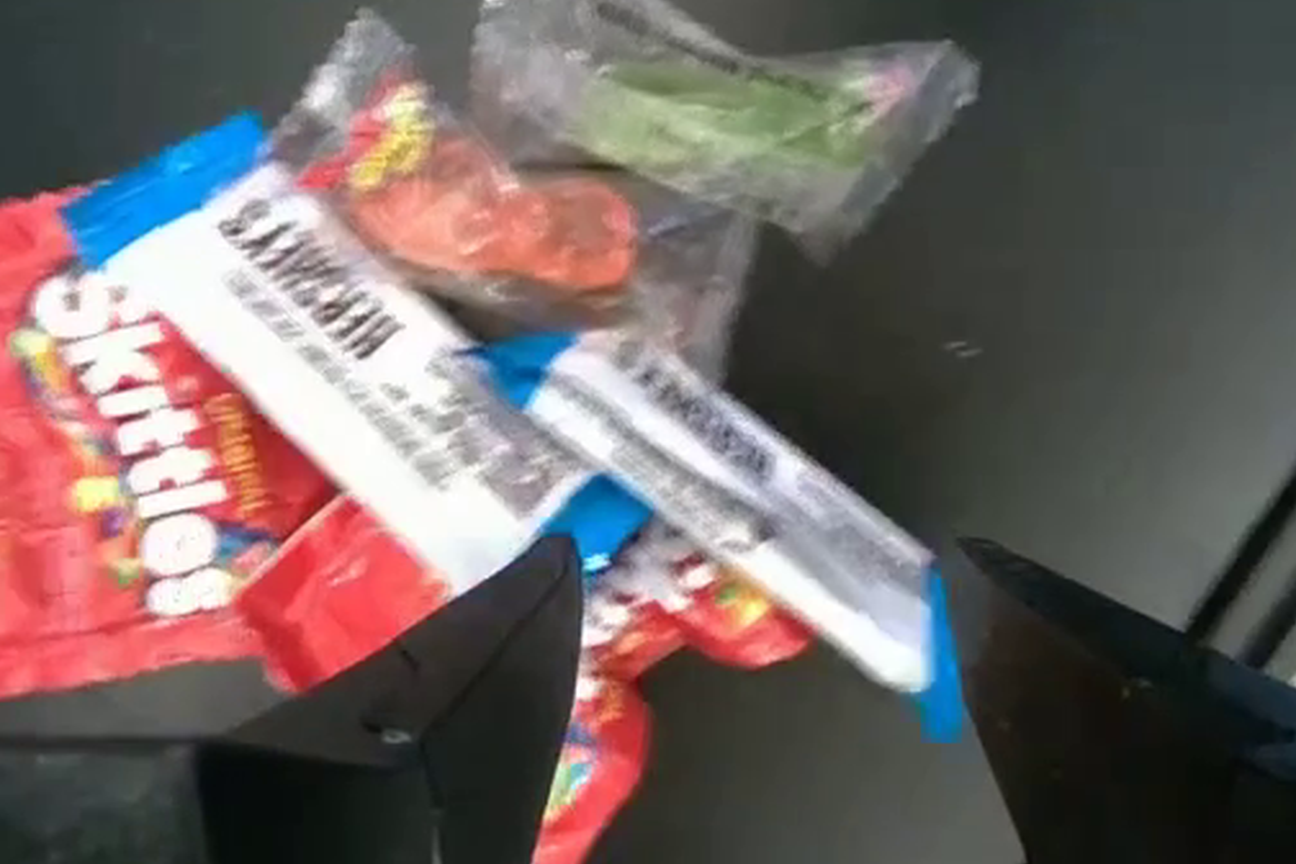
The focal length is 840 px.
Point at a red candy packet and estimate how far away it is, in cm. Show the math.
Pixel: (124, 489)
Edges: (43, 196), (121, 675)
Apparent size = sqrt((121 - 43)^2 + (675 - 196)^2) = 485 px
Real size: about 7.9 cm
Depth = focal length * real size / apparent size = 840 * 7.9 / 485 = 13.7 cm
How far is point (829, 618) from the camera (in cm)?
13.0
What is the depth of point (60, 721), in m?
0.154
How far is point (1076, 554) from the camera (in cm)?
16.1
